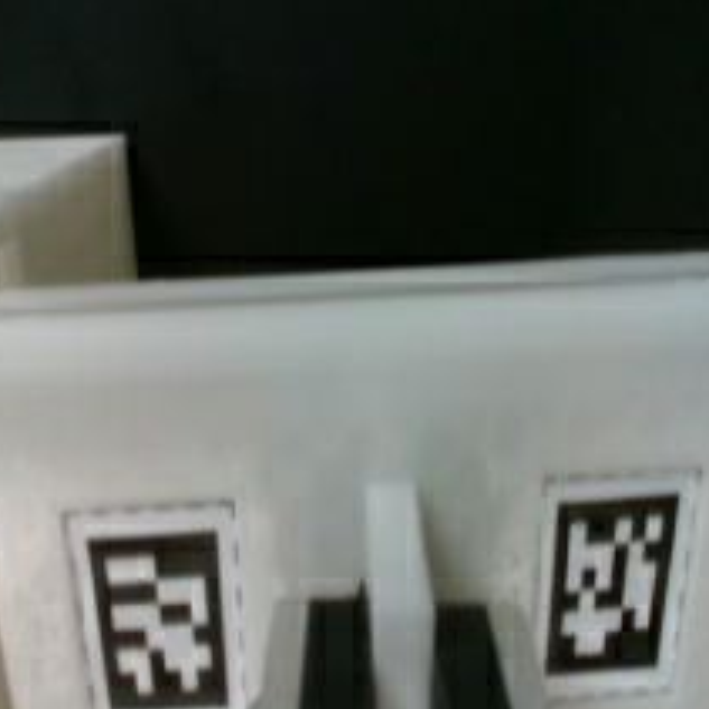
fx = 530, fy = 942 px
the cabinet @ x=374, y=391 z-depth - 4.0 inches
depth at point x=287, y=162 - 5.1 inches
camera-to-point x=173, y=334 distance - 3.9 inches
